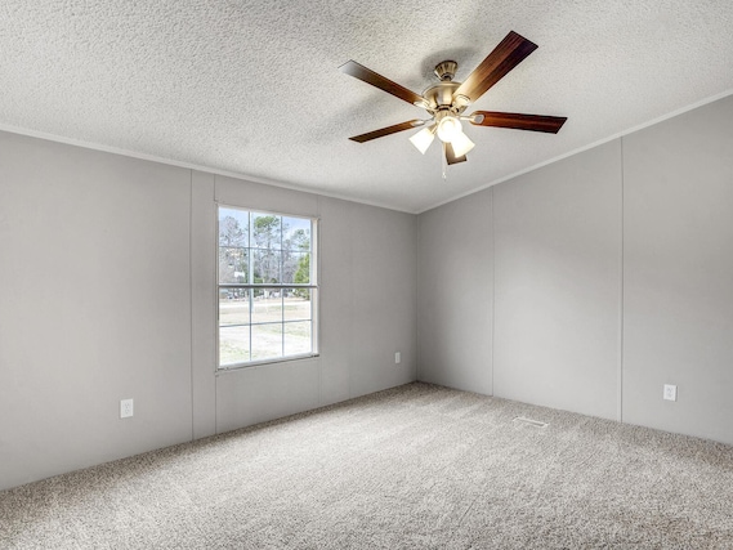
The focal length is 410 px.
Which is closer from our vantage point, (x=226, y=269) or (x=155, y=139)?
(x=155, y=139)

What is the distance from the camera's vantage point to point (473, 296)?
455 cm

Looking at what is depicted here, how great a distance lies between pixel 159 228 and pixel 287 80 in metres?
1.55

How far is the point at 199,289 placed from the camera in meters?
3.24

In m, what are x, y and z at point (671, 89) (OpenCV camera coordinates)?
(2.13, -1.29, 2.84)

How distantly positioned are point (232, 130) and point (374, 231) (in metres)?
2.20

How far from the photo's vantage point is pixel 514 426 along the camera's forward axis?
11.4 feet

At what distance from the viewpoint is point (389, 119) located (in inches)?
109

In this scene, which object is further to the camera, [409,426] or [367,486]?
[409,426]

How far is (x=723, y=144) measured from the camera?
10.0 ft

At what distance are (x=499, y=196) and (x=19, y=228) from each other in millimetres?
3999

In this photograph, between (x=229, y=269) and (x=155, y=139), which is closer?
(x=155, y=139)

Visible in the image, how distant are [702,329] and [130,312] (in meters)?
4.25

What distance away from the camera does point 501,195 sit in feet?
14.2

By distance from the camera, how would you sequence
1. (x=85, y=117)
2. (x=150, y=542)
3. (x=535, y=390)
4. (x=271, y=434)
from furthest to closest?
(x=535, y=390) → (x=271, y=434) → (x=85, y=117) → (x=150, y=542)

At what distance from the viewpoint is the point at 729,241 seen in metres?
3.02

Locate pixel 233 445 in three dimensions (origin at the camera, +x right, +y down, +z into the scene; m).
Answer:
(-0.99, 1.27, 3.08)

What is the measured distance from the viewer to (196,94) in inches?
89.0

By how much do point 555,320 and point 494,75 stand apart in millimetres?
2774

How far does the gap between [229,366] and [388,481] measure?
163 centimetres

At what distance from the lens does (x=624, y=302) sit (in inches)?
138

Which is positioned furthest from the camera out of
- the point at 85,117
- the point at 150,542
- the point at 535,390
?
the point at 535,390

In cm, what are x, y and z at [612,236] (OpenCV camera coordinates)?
(216, -34, 358)
